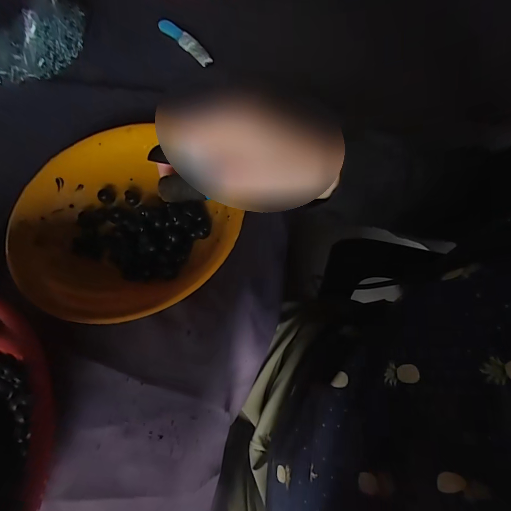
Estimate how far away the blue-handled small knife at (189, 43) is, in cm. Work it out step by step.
Edges: (160, 19), (212, 63)
Real size across the line of sight ~ 11.2 cm
Size in pixels = sqrt((212 - 160)**2 + (63 - 19)**2) = 68 px
Focal length ~ 360 px
Distance from the camera = focal length * real size / size in pixels = 360 * 11.2 / 68 = 59.3 cm
